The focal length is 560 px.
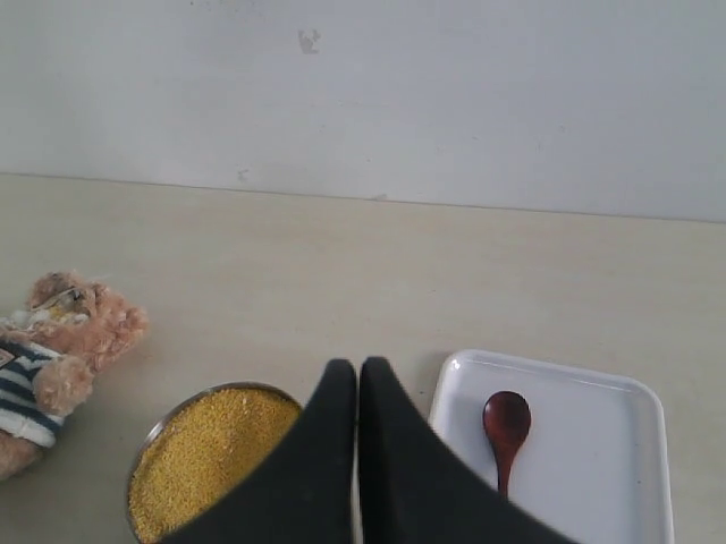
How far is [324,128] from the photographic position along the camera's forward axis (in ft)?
2.46

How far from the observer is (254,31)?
0.69 meters

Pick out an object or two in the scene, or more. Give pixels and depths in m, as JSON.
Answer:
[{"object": "bear", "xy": [52, 357], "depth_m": 0.544}, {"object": "tray", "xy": [601, 475], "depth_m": 0.472}, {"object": "millet", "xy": [210, 455], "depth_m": 0.469}, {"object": "spoon", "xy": [506, 431], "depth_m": 0.497}]

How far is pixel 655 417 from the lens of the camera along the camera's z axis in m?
0.50

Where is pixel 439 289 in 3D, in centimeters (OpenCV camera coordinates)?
(9.3, 4.9, 65.9)

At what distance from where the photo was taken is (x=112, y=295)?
2.013 ft

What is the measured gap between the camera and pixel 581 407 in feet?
1.71

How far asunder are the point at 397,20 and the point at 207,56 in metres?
0.26

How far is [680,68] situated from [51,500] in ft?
2.43

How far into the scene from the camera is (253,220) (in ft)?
2.65

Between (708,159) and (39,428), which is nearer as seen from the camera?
(39,428)

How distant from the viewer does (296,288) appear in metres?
0.69

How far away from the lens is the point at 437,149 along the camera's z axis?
2.380ft

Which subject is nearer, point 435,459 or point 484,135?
point 435,459

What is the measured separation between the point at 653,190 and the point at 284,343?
1.572 feet

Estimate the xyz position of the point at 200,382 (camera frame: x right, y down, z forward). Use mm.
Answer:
(-169, 142, 592)

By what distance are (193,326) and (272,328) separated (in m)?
0.10

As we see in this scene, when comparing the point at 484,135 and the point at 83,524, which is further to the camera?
the point at 484,135
